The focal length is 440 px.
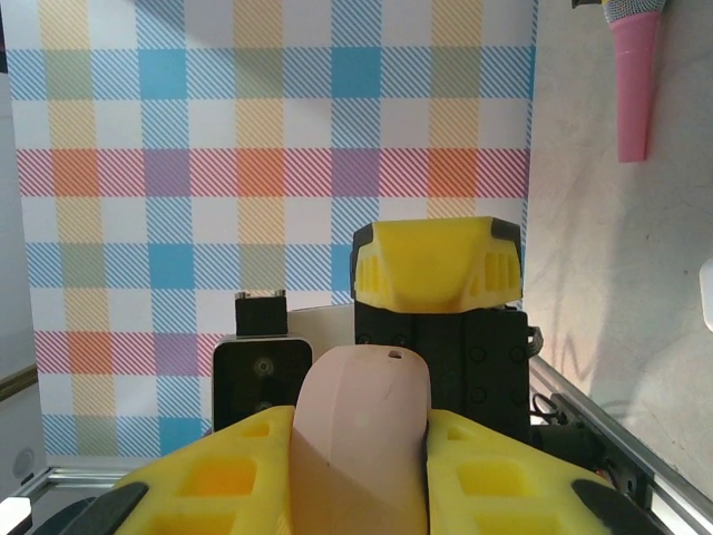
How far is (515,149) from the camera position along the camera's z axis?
783mm

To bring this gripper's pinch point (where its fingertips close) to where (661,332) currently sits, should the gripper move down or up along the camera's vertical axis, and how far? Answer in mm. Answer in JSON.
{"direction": "down", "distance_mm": 24}

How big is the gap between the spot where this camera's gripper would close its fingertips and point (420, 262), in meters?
0.047

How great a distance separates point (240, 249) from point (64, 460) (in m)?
0.608

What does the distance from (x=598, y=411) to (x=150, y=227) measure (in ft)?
2.565

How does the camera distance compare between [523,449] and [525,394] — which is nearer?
[523,449]

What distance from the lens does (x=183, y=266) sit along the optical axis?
834mm

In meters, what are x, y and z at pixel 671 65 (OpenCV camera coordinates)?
(0.289, -0.184, 0.391)

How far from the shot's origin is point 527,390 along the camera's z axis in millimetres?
166

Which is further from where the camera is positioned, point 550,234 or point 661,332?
point 550,234

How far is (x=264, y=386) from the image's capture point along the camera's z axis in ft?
0.585

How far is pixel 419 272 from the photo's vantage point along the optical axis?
11.5 cm

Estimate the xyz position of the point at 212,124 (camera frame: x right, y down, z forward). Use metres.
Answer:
(-0.254, -0.264, 0.796)

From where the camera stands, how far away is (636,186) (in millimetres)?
438

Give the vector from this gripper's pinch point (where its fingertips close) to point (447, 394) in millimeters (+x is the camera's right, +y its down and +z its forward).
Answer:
(36, 14, 80)

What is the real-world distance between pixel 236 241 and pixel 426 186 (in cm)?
36.5

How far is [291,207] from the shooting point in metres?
0.810

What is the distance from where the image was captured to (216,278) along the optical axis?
833 millimetres

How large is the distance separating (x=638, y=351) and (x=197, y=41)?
82.1 cm

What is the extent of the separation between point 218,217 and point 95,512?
2.626 ft

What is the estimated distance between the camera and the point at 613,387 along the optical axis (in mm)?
479

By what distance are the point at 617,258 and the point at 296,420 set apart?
0.491m

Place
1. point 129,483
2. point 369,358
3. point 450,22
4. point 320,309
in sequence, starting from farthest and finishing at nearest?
point 450,22, point 320,309, point 369,358, point 129,483

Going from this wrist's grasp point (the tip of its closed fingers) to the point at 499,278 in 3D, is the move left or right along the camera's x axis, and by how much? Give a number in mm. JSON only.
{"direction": "right", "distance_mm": 43}

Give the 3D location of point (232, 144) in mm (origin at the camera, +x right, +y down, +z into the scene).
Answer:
(-218, -228, 799)

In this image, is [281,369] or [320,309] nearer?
[281,369]

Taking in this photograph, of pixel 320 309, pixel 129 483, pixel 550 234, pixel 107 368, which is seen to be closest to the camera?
pixel 129 483
